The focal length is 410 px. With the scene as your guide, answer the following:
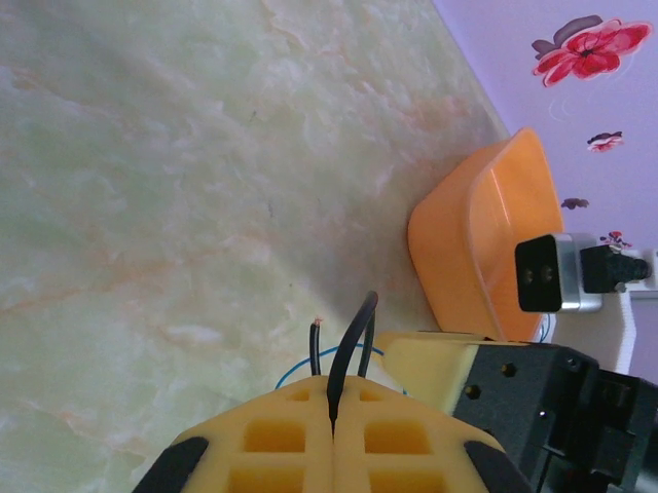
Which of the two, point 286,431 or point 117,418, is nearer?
point 286,431

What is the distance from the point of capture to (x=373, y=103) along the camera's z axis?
0.35 m

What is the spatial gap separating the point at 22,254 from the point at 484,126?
502mm

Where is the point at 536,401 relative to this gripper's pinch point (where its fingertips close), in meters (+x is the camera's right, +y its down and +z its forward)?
(0.081, 0.031, 0.063)

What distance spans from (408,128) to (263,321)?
24.1cm

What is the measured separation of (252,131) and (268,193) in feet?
0.13

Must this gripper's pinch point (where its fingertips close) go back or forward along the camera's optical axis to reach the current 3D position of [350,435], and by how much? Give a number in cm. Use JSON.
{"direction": "back", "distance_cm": 3.0}

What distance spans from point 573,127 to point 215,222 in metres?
0.57

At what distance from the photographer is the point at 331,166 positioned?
301mm

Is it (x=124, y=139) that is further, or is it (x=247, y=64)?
(x=247, y=64)

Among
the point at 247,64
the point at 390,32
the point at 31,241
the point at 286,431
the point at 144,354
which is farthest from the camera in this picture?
the point at 390,32

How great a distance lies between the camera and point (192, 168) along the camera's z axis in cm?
22.1

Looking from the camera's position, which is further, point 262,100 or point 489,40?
point 489,40

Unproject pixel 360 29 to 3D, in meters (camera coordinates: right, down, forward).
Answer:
(0.027, -0.188, 0.347)

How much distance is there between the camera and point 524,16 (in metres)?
0.47

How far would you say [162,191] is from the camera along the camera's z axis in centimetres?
20.8

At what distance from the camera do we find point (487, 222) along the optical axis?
0.48 metres

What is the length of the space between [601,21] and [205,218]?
19.83 inches

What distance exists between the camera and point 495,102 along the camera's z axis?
57.8 centimetres

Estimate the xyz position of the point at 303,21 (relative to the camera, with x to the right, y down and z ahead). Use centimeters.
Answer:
(-1.9, -16.7, 29.8)

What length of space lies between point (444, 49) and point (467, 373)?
41.2cm

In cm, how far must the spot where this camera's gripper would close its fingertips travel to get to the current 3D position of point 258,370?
15.4

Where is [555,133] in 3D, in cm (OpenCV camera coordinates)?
(33.6, -16.8, 59.4)

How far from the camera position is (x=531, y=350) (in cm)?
16.3

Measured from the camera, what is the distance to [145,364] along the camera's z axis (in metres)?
0.19

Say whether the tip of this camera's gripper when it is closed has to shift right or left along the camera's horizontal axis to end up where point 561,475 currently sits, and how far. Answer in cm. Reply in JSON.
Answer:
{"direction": "right", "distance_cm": 9.2}

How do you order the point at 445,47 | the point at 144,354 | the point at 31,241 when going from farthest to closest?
the point at 445,47, the point at 144,354, the point at 31,241
